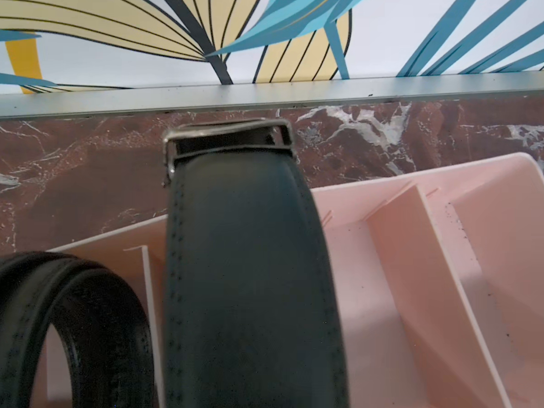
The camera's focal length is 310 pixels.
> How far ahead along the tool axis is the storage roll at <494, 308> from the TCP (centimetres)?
That'd be 9.6 centimetres.
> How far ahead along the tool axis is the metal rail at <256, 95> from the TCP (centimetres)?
That'd be 22.4 centimetres.
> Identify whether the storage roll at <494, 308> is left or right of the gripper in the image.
Right!
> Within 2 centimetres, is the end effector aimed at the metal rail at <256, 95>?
nope
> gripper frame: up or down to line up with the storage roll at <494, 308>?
It's down.
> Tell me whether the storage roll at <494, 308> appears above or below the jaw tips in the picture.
In the picture, the storage roll at <494, 308> is above the jaw tips.
